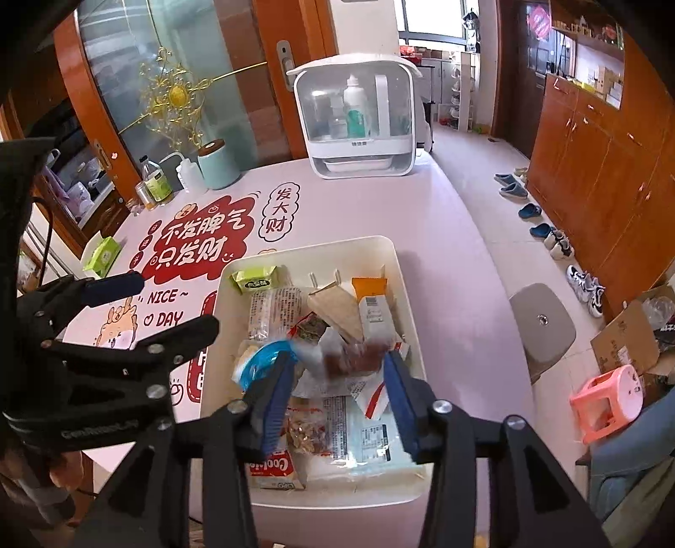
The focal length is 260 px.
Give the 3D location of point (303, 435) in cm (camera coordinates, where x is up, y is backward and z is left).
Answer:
(-15.4, -24.1, 3.6)

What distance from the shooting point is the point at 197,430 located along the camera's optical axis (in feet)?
0.229

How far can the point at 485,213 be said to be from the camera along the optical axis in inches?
59.15

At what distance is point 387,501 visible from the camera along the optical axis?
17.0cm

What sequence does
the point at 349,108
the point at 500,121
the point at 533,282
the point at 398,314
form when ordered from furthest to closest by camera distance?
the point at 500,121 → the point at 533,282 → the point at 349,108 → the point at 398,314

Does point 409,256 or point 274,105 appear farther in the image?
point 274,105

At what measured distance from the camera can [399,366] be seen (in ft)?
0.358

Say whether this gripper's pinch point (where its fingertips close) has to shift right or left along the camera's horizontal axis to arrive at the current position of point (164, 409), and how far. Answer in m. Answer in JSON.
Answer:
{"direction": "left", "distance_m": 0.063}

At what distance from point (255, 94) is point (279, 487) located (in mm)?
879

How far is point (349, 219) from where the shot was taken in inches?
19.79

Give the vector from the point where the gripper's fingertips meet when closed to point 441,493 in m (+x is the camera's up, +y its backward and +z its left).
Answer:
(-0.016, 0.083, -0.025)

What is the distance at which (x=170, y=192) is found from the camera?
28.05 inches

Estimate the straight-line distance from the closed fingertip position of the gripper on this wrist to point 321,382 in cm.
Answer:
13.7

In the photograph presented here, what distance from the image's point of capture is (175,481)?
4.9cm

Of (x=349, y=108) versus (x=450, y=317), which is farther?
(x=349, y=108)

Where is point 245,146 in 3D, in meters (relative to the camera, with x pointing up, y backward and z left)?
(0.469, -0.705, 0.302)

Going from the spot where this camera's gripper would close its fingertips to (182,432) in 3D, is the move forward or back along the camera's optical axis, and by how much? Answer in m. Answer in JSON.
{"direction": "back", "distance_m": 0.062}

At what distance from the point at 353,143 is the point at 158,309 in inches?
21.42

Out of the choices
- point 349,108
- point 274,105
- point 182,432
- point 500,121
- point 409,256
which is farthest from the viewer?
point 500,121

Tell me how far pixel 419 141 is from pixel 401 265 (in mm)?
348

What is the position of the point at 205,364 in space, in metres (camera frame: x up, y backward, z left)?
(-0.087, -0.264, 0.155)

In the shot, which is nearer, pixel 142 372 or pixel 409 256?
pixel 142 372

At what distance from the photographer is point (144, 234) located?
0.635m

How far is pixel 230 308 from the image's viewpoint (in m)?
0.344

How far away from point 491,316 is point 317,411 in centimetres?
28.1

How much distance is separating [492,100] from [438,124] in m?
0.798

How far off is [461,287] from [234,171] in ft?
2.229
